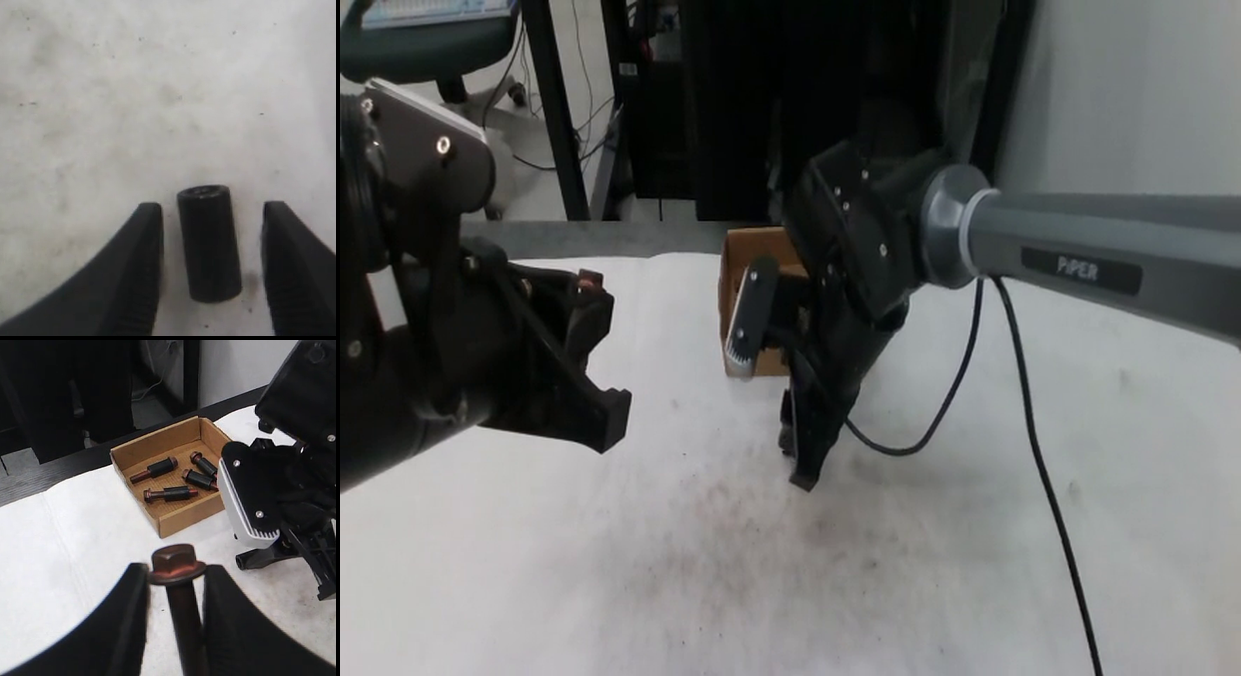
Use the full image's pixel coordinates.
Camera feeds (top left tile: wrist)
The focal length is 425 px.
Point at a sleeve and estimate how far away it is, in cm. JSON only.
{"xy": [209, 248], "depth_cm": 13.2}
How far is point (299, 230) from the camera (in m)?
0.098
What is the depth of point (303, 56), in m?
0.157
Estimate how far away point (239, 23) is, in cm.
15.3
